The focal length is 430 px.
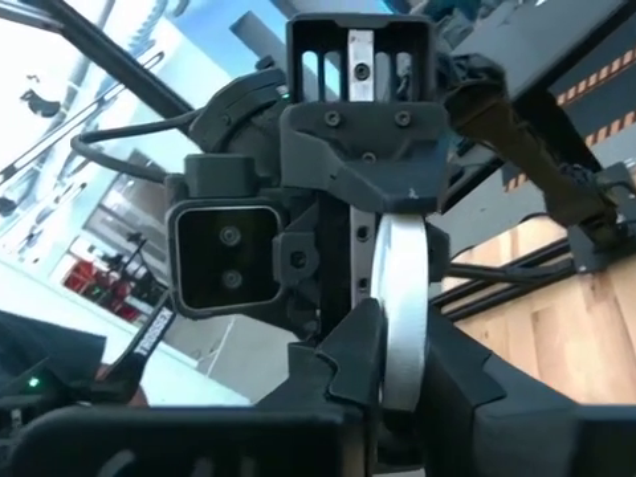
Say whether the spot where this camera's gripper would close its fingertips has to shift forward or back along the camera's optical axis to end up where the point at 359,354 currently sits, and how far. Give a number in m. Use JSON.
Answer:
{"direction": "back", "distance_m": 0.035}

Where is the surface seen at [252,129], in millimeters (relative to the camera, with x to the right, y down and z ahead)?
(-35, -60, 239)

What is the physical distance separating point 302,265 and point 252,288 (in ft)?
0.080

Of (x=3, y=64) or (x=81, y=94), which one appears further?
(x=81, y=94)

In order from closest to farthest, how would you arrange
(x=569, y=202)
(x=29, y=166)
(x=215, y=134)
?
(x=215, y=134) < (x=569, y=202) < (x=29, y=166)

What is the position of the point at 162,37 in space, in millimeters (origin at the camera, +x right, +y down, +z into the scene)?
(-1445, -1879, 4114)

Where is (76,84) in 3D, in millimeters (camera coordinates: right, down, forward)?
(-2255, -1449, 4182)

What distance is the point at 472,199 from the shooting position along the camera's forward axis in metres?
2.466

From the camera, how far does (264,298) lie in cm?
18.8

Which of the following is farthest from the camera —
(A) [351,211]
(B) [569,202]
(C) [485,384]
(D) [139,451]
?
(B) [569,202]

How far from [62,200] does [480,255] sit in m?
4.317

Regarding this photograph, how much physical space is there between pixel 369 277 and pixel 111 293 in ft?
14.491

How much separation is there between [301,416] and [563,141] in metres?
1.146

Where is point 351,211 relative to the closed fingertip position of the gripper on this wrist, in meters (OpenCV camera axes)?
(-0.006, -0.030, 0.059)

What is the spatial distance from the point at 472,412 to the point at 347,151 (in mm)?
102

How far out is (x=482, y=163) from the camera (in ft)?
3.299

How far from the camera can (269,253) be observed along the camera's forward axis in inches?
7.33

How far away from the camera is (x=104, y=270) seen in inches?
164.20

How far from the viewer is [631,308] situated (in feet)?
1.904

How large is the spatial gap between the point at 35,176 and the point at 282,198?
463.5cm

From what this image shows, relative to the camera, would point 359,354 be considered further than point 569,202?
No

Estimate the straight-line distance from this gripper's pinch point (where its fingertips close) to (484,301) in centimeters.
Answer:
76.2

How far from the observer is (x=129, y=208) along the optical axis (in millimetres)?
4403

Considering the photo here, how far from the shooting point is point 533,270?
0.723 m

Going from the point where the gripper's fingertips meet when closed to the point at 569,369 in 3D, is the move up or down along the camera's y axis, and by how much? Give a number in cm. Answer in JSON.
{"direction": "down", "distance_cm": 17.4}

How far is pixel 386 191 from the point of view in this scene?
0.105 metres
